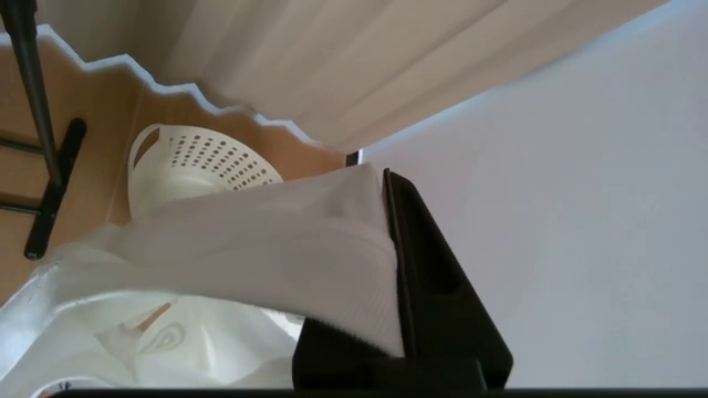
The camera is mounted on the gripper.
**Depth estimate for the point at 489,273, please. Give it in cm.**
96.5 centimeters.

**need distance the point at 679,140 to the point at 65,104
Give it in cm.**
154.0 centimeters.

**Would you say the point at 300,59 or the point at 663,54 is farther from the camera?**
The point at 300,59.

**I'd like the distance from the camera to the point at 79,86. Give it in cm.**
108.5 centimeters.

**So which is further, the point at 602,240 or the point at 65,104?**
The point at 65,104.

